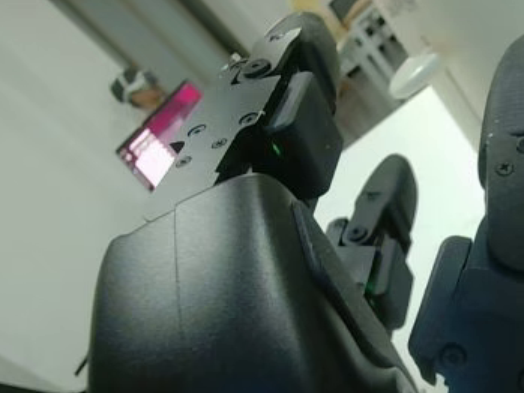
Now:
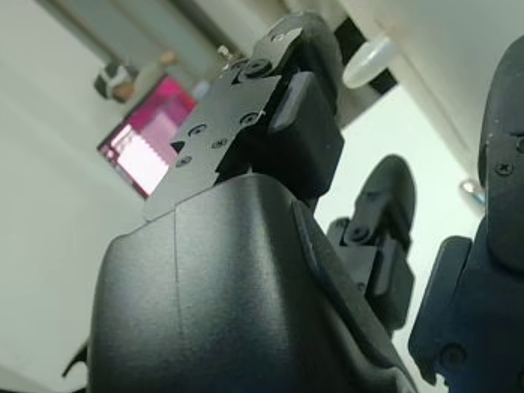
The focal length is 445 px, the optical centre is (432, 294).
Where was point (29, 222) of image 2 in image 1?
[44, 223]
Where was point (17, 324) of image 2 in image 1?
[30, 323]
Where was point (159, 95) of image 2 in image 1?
[179, 101]
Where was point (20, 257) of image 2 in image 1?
[35, 256]
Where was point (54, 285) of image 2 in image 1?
[67, 285]
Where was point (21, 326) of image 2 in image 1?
[34, 324]
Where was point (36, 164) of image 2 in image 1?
[53, 166]
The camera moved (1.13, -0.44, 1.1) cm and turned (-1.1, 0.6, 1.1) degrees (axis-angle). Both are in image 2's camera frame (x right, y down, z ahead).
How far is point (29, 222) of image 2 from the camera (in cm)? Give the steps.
Match in image 1: (44, 223)
Lens distortion: small
With the camera's turn undone = (44, 223) rotated by (1.1, -0.6, -1.1) degrees = (33, 221)
Shift in x = 33 - 29 = 4 px, too small to triangulate
Estimated depth ≈ 156.2 cm
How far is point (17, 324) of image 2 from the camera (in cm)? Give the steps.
Match in image 1: (30, 323)
Lens distortion: too large to triangulate
Estimated depth ≈ 144.4 cm
